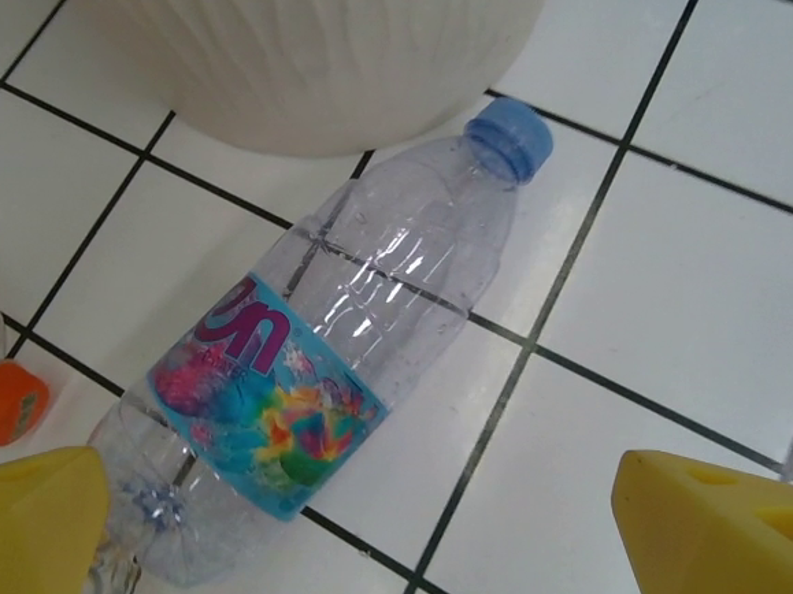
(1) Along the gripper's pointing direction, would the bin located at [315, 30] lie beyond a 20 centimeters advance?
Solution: no
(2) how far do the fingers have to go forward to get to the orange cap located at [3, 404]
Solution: 96 millimeters or so.
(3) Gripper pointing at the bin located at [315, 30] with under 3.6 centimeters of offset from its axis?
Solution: no
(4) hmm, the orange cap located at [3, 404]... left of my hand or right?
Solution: I'm going with left.
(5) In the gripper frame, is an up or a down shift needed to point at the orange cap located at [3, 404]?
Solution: Go down.
